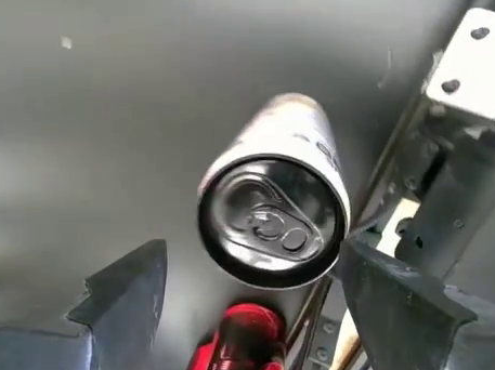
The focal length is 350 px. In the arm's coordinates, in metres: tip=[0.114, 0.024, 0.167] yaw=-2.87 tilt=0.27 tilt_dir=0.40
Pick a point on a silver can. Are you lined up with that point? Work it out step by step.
Silver can: at (273, 199)
Where the gripper would land: (268, 211)
Offset right in the picture ≈ 0.001 m
Offset up in the picture ≈ 0.005 m
Picture right, in the arm's axes = (cos(yaw), sin(yaw)) = (cos(-2.87), sin(-2.87)) = (-0.963, -0.268)
Picture up, in the arm's axes = (-sin(yaw), cos(yaw)) = (0.268, -0.963)
Move = offset right · picture right + offset up · picture up = 0.001 · (-0.963, -0.268) + 0.005 · (0.268, -0.963) = (0.000, -0.005) m
Target = tip + move = (0.114, 0.024) + (0.000, -0.005) = (0.114, 0.019) m
Length of the move = √(0.000² + (-0.005)²) = 0.005 m
Lined up (within 0.02 m)? 0.005 < 0.02, so yes
